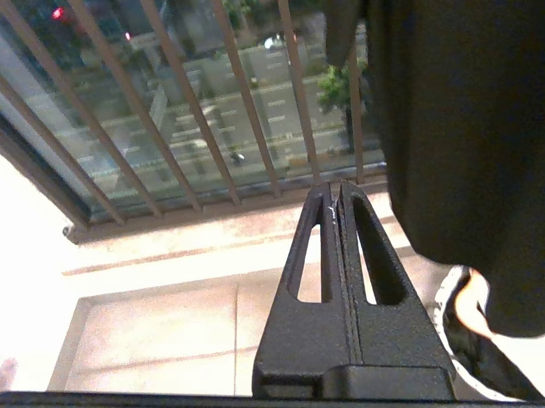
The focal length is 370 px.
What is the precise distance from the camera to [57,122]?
966 millimetres

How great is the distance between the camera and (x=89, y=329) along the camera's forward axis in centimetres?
138.6

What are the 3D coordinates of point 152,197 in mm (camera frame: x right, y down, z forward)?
(-357, -21, 1149)

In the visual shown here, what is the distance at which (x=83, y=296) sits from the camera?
54.68 inches

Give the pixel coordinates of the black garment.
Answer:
(506, 141)

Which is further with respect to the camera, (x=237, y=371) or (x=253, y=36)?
(x=237, y=371)

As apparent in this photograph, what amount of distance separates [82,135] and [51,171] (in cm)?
17.7

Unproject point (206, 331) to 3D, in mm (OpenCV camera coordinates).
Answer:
(-218, 429, 1267)

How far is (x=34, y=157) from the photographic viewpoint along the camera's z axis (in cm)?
102.9

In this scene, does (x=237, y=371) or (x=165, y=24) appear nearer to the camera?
(x=165, y=24)

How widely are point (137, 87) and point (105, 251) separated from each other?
1.916ft

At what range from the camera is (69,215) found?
45.64 inches

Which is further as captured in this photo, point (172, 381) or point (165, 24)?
point (172, 381)

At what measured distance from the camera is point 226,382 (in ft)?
3.78

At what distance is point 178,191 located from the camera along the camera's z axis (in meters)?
1.14

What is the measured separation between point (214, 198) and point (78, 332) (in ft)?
2.41

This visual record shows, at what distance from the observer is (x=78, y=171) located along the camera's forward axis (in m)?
1.06

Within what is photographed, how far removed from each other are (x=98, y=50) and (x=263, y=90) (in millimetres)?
357
